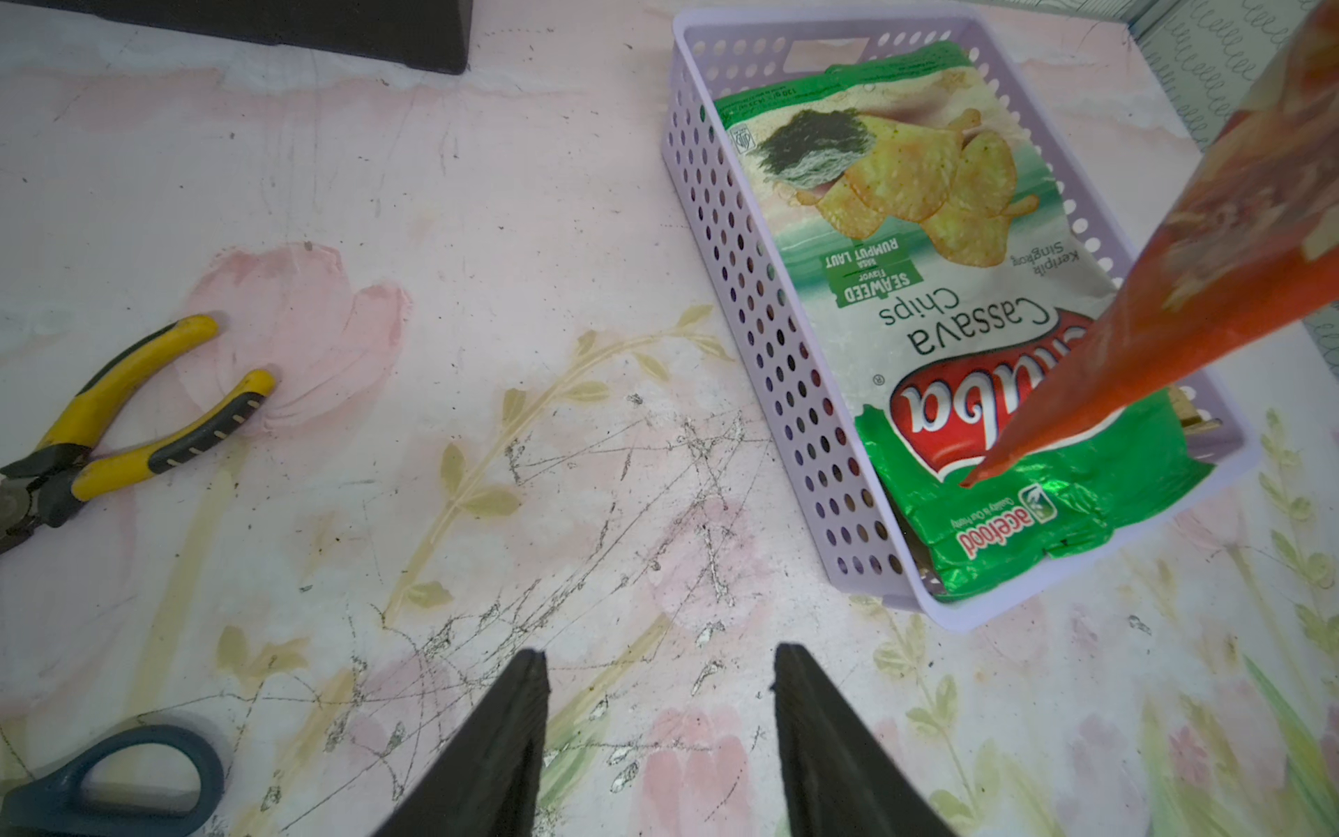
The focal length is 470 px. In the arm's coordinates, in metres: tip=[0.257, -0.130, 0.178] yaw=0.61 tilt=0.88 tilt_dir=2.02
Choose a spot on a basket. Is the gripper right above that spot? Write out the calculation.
Basket: pixel (732, 238)
Where the gripper would land: (601, 637)
Error right in the image ≈ 0.064 m
Error up in the image ≈ 0.203 m
Image right, in the arm's axes = (cos(yaw), sin(yaw)) = (cos(0.61), sin(0.61)) = (0.820, 0.573)
Image up, in the arm's axes = (-sin(yaw), cos(yaw)) = (-0.573, 0.820)
Move = error right × image right + error up × image up = 0.064 × (0.820, 0.573) + 0.203 × (-0.573, 0.820) = (-0.064, 0.203) m
Target = tip + move = (0.257, -0.130) + (-0.064, 0.203) = (0.193, 0.073) m
Length of the move = √((-0.064)² + 0.203²) = 0.213 m
Lined up (within 0.02 m)? 0.213 ≥ 0.02, so no
